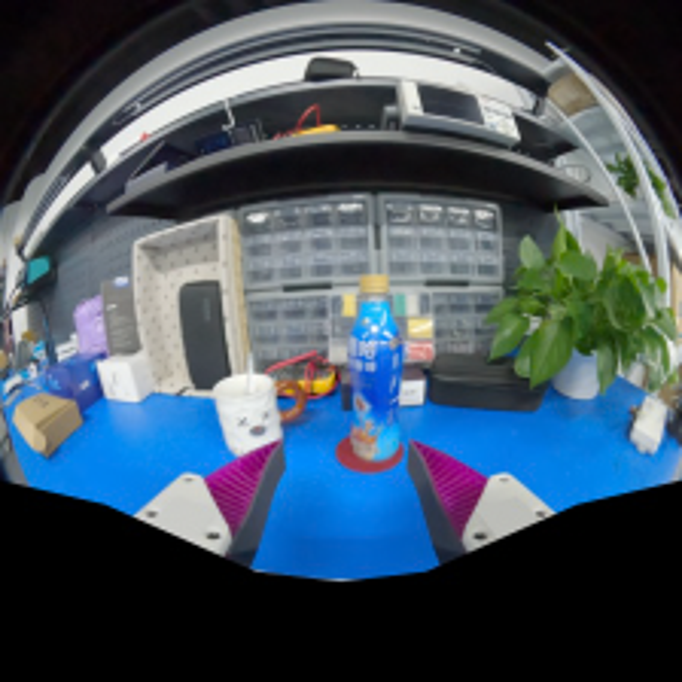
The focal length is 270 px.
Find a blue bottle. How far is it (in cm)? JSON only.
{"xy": [376, 345], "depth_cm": 26.5}
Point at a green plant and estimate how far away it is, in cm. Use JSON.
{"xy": [555, 290], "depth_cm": 31.9}
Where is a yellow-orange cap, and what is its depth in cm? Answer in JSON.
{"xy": [366, 281], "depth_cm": 26.6}
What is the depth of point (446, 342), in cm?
54.8
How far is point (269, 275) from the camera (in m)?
0.519
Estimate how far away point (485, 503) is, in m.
0.071
